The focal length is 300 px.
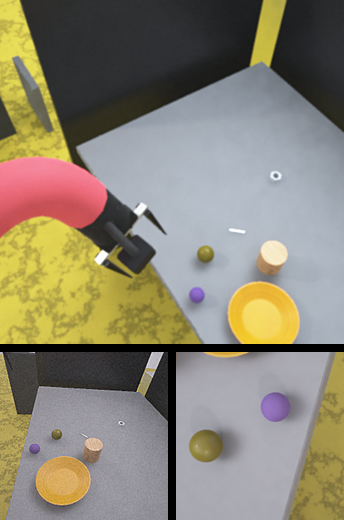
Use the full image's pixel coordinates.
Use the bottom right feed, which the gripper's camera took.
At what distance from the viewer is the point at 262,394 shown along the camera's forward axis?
1.218 feet

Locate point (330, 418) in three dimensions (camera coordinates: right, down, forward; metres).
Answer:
(0.283, -0.072, 1.183)

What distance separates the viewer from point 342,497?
1.16m

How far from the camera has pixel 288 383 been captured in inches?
14.14

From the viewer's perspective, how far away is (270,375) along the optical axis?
1.206 feet

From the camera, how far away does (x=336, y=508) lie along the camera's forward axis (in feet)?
3.83

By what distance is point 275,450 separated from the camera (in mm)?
363

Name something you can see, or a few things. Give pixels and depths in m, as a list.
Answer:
- ball (275, 407): 0.329 m

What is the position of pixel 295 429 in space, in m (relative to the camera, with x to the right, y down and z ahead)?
(0.042, -0.008, 0.354)

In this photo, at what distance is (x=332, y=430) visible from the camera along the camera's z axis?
3.870 feet

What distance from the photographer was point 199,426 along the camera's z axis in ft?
1.32
